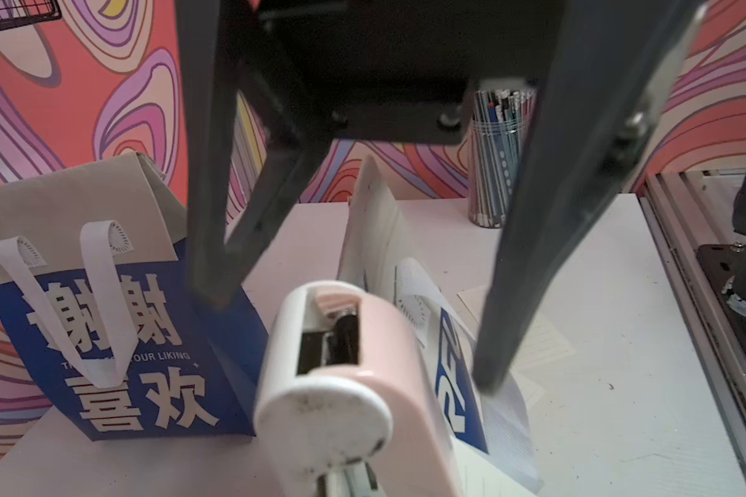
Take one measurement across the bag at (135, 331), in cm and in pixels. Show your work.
True span ≈ 24.9 cm
Opposite edges: (45, 175), (195, 434)
Apparent span = √((195 - 45)² + (434 - 175)²) = 299 px
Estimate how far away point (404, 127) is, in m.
0.145
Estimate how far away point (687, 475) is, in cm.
31.7
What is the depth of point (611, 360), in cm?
41.0
